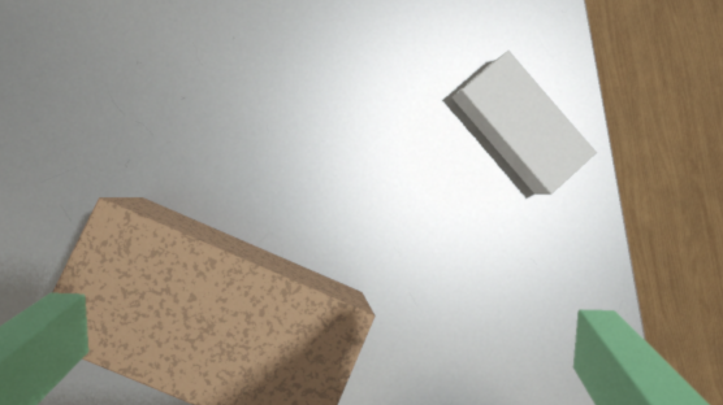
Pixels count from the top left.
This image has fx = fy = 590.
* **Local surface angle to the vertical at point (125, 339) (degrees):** 90
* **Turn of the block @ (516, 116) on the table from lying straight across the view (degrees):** 49
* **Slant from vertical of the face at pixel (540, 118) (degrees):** 90
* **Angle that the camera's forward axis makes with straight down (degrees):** 5
